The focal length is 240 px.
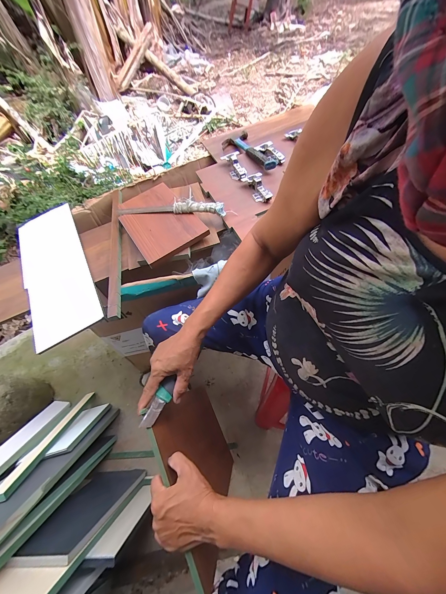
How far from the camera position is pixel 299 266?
29.4 cm

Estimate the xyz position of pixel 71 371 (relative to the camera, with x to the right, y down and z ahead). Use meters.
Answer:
(-0.637, 0.315, 1.011)

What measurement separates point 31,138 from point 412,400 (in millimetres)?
2199

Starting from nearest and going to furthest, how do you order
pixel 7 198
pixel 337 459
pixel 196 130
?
pixel 337 459 → pixel 7 198 → pixel 196 130

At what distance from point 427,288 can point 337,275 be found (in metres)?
0.075

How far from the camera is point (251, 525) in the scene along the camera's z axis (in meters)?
0.286

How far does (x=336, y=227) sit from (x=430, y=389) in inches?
6.41

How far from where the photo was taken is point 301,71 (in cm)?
207.7

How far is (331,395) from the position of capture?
0.328 metres

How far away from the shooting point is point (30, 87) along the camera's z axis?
1.347 metres

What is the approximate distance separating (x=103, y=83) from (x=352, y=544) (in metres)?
2.283

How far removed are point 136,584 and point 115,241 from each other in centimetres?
92.6

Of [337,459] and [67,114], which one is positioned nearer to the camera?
[337,459]

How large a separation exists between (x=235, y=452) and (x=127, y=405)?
17.00 inches

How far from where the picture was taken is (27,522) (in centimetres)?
48.5

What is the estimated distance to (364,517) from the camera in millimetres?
238

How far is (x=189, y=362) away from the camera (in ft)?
1.312

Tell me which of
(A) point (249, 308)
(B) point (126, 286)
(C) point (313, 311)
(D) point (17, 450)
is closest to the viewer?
(C) point (313, 311)

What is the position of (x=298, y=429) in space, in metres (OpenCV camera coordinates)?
(0.127, 0.223, 0.404)

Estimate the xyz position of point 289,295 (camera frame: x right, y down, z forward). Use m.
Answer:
(0.104, -0.003, 0.376)

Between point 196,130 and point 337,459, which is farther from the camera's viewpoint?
point 196,130

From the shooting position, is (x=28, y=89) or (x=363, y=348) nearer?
(x=363, y=348)

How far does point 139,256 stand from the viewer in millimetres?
588
